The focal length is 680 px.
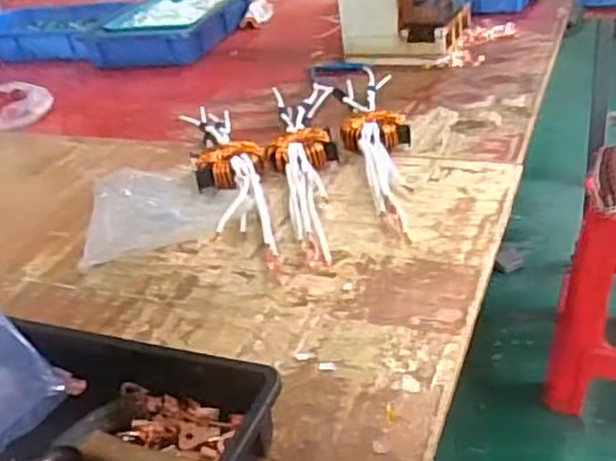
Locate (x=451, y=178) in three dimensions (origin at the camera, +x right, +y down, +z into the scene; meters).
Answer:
(0.184, -0.066, 0.863)

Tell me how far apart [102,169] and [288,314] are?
18.58 inches

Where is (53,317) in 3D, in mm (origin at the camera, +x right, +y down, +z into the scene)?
(-266, 92, 712)

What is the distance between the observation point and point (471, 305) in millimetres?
651

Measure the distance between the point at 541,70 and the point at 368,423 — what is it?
79.8 cm

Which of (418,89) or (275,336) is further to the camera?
(418,89)

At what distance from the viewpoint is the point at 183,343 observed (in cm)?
65.6

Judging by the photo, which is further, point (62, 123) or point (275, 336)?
point (62, 123)

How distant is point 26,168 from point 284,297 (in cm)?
54.6

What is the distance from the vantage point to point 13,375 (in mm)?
601

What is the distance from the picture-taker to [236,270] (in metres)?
0.754

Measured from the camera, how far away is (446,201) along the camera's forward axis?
0.816 metres

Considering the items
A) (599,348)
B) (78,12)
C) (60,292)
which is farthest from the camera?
(78,12)

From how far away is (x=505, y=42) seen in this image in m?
1.278

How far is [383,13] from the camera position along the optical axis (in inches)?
49.23

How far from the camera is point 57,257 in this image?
0.822 m

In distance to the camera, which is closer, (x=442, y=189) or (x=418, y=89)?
(x=442, y=189)

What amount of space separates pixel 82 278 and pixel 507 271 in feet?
4.172

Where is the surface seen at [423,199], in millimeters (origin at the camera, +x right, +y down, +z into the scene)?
(141, -38, 824)

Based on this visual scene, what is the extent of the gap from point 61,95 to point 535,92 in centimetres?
89.4

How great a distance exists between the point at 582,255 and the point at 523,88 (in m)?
0.364

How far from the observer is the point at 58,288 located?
2.489 feet

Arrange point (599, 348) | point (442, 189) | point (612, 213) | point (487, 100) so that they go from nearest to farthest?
point (442, 189)
point (487, 100)
point (612, 213)
point (599, 348)
